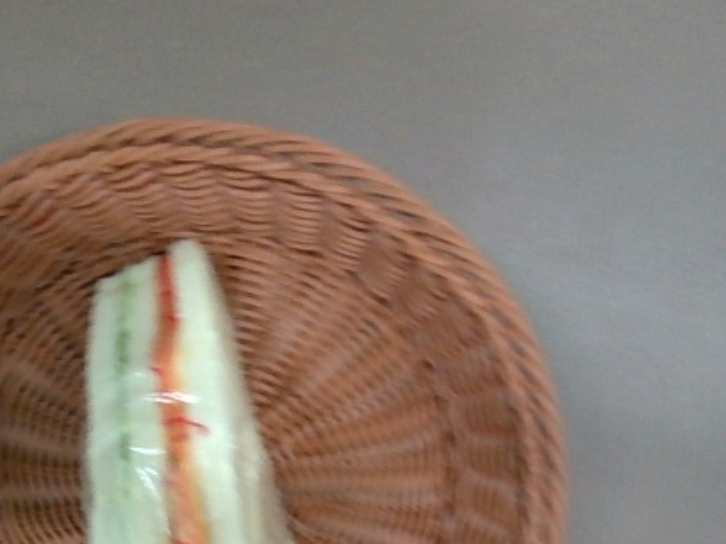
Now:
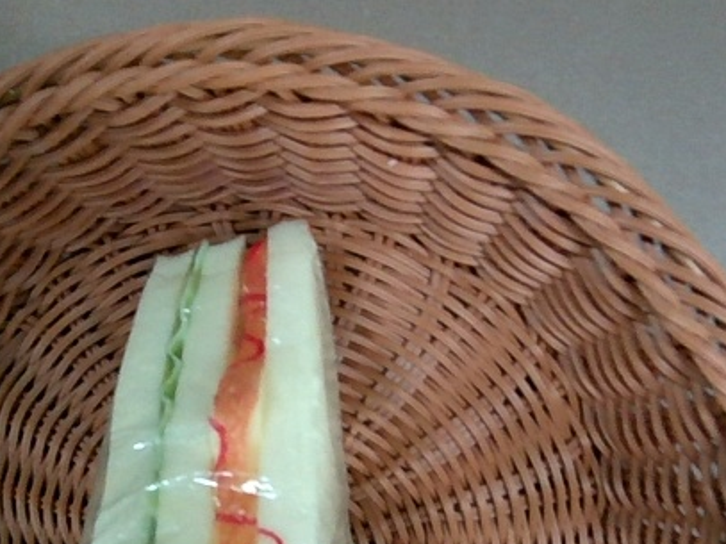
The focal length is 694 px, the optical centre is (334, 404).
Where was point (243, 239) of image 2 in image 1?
[156, 258]
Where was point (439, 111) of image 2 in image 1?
[260, 157]
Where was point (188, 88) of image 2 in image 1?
[103, 166]
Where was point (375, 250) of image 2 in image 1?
[247, 251]
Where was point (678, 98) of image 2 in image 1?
[431, 119]
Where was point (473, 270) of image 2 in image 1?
[315, 253]
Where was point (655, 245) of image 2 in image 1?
[407, 216]
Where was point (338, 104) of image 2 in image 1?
[198, 162]
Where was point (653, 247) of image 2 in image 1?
[406, 217]
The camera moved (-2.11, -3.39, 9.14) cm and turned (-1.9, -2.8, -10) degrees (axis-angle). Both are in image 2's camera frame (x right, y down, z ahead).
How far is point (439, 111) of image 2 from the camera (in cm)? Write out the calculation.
Match in image 1: (260, 157)
Lens distortion: small
Without the rotation = (260, 157) rotated by (1.9, 2.8, 10) degrees = (340, 125)
Disparity in x = 340 - 439 = -99 px
Pixels from centre = 340 - 334 = 6 px
Depth = (focal length * move right - pixels from centre * move ahead) / disparity = (694 * (-2.11) - 6 * 9.14) / (-99) = (-1464.34 - 54.84) / (-99) = -1519.18 / (-99) = 15.3 cm
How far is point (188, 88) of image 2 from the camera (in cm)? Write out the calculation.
Match in image 1: (103, 166)
Lens distortion: small
Without the rotation = (103, 166) rotated by (1.9, 2.8, 10) degrees = (184, 110)
Disparity in y = 110 - 88 = 22 px
Pixels from centre = 110 - 404 = -294 px
Depth = (focal length * move down - pixels from centre * move ahead) / disparity = (694 * (-3.39) - (-294) * 9.14) / 22 = (-2352.66 - (-2687.16)) / 22 = 334.5 / 22 = 15.2 cm
